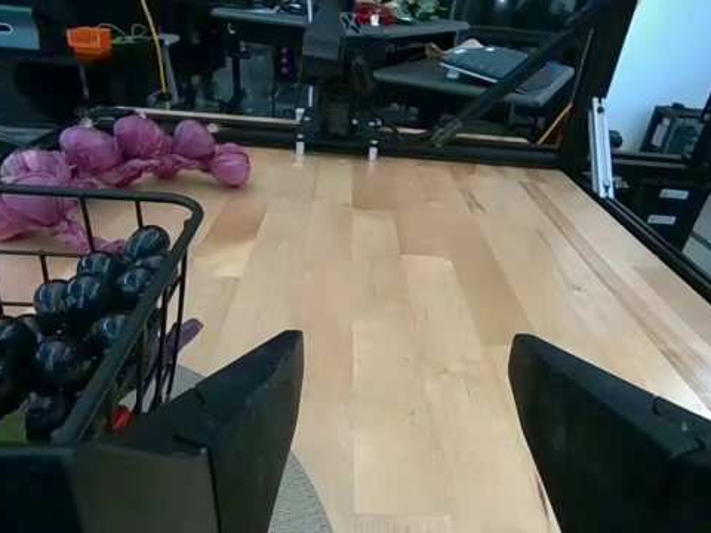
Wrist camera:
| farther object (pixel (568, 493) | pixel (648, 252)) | pixel (648, 252) |
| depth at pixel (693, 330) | 391 mm |
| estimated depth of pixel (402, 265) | 449 mm |
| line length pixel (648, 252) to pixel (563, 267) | 127 mm |
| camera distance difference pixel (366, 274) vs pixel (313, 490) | 190 mm |
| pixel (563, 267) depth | 470 mm |
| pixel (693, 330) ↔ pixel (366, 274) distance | 280 mm |
